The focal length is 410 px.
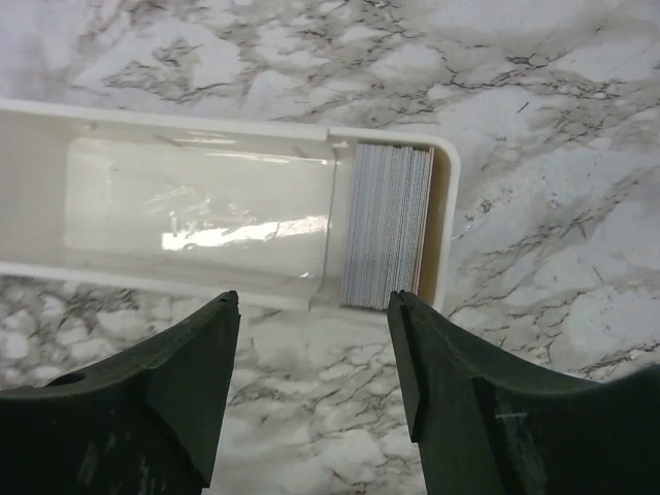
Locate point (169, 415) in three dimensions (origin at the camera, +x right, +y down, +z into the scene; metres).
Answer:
(-0.036, 0.036, 0.088)

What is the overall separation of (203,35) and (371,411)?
0.922 ft

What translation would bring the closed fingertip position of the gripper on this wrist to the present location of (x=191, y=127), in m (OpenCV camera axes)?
(-0.071, -0.086, 0.070)

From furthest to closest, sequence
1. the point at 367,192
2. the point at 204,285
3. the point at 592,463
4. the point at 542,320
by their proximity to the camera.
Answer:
the point at 542,320 → the point at 204,285 → the point at 367,192 → the point at 592,463

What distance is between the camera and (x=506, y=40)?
0.250 meters

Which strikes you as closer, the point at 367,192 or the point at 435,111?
the point at 367,192

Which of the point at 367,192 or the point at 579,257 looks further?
the point at 579,257

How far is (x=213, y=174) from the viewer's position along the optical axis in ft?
0.892

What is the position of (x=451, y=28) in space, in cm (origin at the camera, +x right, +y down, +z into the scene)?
(7.5, -14.1, 25.3)

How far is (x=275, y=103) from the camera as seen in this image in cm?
26.9

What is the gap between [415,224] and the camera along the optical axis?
0.683 feet

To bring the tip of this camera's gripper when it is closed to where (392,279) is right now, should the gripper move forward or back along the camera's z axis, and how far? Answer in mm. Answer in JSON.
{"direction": "forward", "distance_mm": 63}

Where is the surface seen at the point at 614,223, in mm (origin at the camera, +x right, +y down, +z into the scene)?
(177, -17, 252)

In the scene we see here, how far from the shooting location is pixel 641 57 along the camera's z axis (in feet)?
0.796

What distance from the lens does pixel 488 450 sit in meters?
0.064

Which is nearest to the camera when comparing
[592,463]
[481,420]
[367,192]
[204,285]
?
[592,463]

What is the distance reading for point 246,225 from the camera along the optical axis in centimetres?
27.3

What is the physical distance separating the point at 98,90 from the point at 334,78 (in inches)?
6.60

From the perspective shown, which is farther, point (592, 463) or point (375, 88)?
point (375, 88)

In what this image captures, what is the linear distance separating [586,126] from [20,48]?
0.389 metres

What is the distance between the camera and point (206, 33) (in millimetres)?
270

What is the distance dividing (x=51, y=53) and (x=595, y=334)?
41.9 centimetres

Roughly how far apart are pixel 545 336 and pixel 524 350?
0.62 inches

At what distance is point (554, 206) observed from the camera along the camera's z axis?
25.5cm

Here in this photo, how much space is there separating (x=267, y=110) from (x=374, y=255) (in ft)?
0.425

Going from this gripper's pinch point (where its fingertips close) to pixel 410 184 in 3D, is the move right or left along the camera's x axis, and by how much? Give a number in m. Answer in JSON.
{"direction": "right", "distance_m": 0.045}

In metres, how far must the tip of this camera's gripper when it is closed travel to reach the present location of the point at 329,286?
0.120
